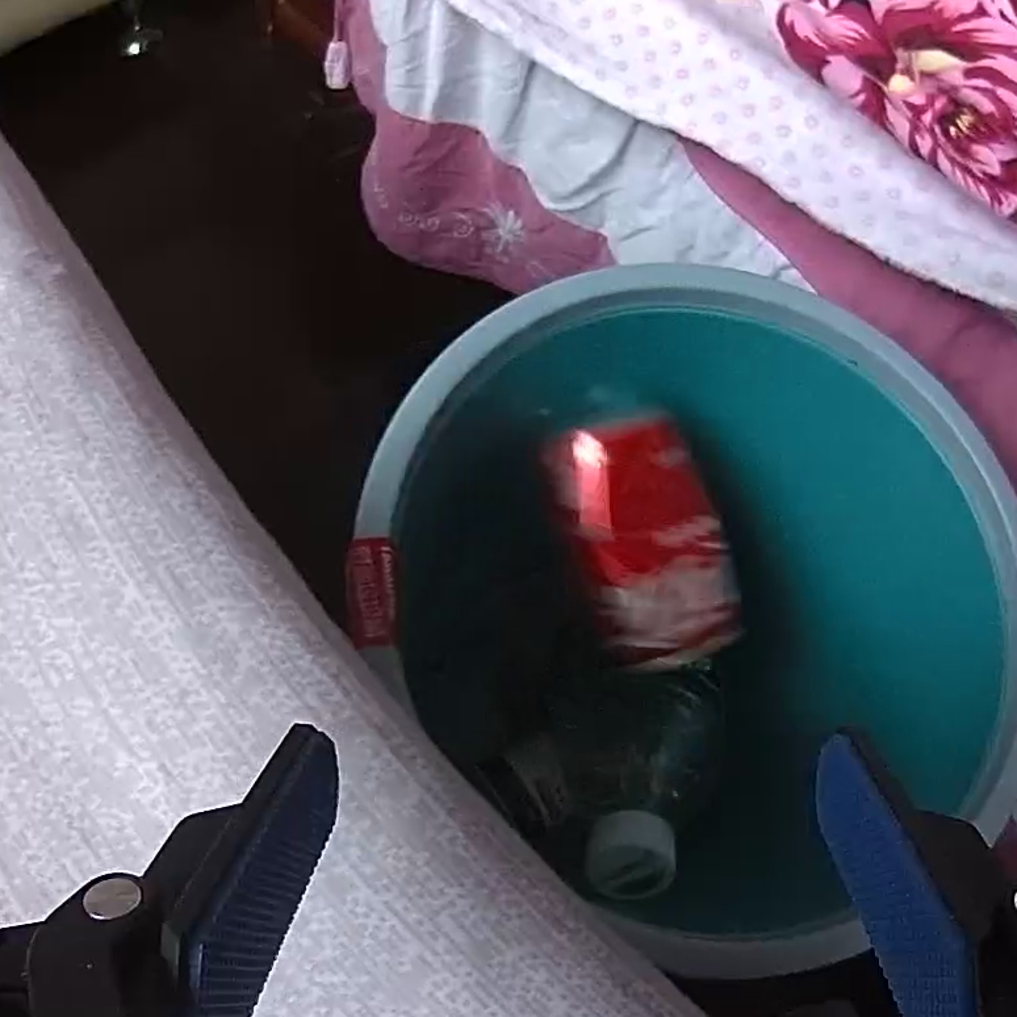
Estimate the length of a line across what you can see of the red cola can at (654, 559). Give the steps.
Real span: about 9.9 cm
Opposite edges: (608, 421), (688, 660)
Span in pixels = sqrt((688 - 608)^2 + (660 - 421)^2) = 252 px
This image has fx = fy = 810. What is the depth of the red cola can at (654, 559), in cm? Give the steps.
Depth = focal length * real span / span in pixels = 810 * 9.9 / 252 = 31.8 cm
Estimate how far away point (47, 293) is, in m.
0.174
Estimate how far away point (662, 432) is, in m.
0.313
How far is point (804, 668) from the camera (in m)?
0.398
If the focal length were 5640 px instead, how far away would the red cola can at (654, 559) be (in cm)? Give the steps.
Depth = focal length * real span / span in pixels = 5640 * 9.9 / 252 = 221.6 cm
